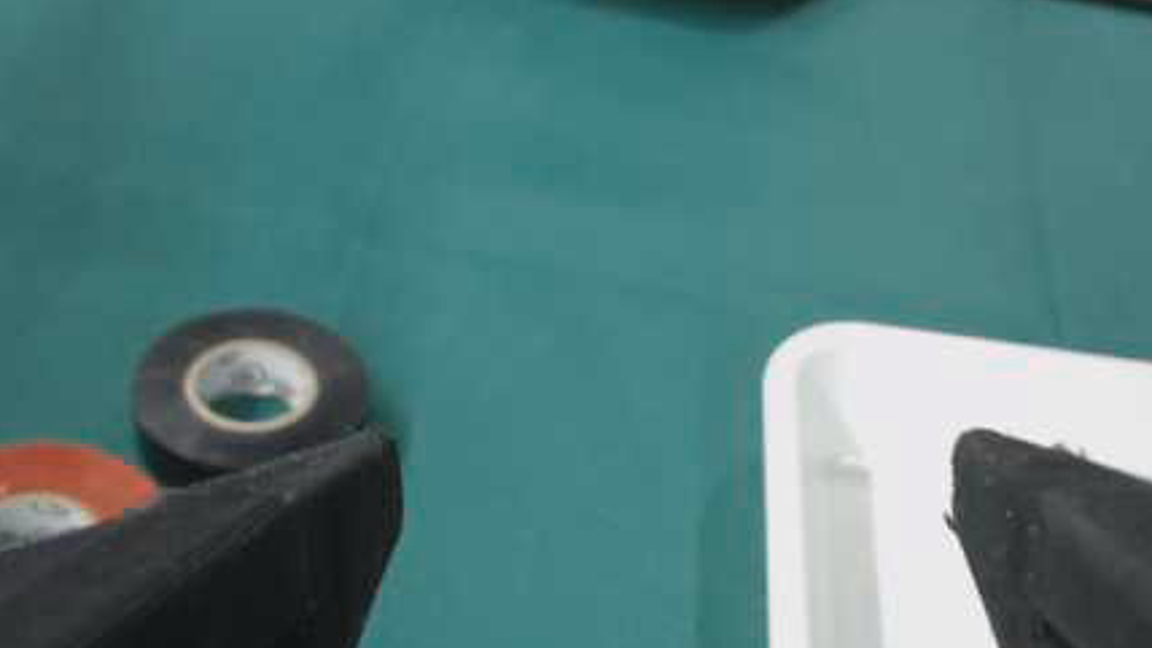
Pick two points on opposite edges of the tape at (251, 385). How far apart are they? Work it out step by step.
Actual span ~ 6.3 cm
Edges: (136, 414), (358, 358)
Span in the image = sqrt((358 - 136)**2 + (414 - 358)**2) = 229 px
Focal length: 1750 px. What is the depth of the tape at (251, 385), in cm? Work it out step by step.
Distance = focal length * actual span / span in the image = 1750 * 6.3 / 229 = 48.1 cm
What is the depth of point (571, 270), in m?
0.566
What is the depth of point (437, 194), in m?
0.581
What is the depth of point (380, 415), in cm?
50.6
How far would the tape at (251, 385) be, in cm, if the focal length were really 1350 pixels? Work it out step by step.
Distance = focal length * actual span / span in the image = 1350 * 6.3 / 229 = 37.1 cm
